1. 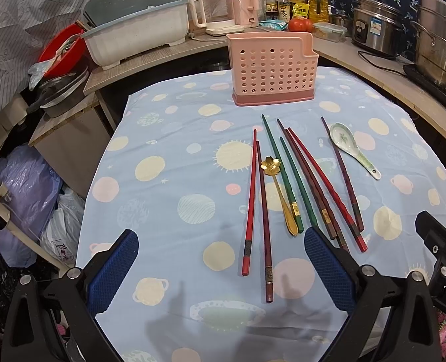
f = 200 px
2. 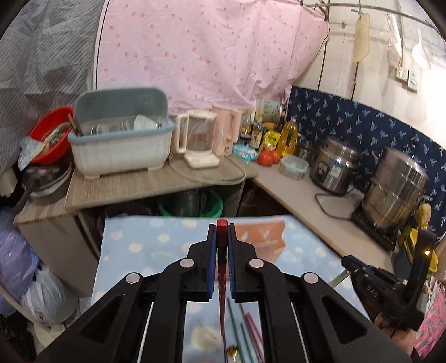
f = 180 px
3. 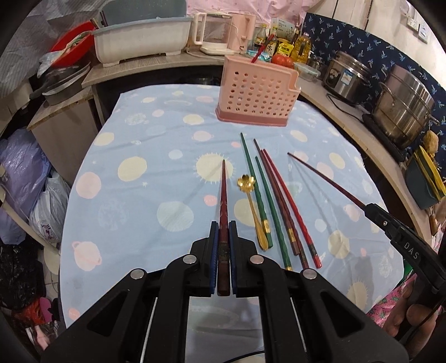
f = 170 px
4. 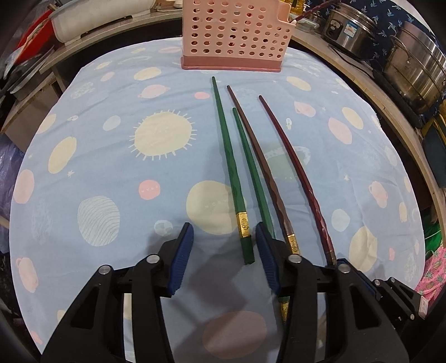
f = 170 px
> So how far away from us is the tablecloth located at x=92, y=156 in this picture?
roughly 14.3 centimeters
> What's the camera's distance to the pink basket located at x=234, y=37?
roughly 19.6 centimeters
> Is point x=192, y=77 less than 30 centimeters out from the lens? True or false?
true
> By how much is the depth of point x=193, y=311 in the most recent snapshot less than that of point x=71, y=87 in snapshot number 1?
45.4 centimeters
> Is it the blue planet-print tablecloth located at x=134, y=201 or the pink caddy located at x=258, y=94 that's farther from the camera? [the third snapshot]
the pink caddy
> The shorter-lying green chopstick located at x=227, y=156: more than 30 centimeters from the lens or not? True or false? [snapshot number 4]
false
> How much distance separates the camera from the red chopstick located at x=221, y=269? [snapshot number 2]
roughly 11.6 centimeters
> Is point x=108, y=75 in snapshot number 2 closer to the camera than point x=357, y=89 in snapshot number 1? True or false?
false
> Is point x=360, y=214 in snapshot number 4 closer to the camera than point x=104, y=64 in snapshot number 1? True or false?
true
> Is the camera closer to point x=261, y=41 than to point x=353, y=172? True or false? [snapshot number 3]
false
